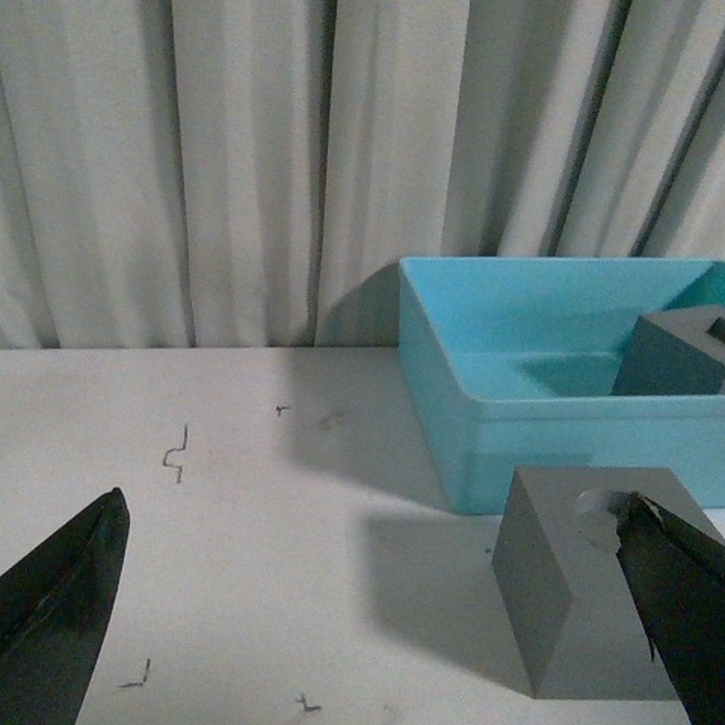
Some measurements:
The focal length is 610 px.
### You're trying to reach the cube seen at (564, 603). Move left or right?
right

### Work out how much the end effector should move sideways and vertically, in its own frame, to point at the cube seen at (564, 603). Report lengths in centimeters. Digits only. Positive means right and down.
(10.9, 16.0)

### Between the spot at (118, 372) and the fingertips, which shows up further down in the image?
the fingertips

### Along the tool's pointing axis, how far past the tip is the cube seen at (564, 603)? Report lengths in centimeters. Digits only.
10.7

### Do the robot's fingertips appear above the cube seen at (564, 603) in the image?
yes

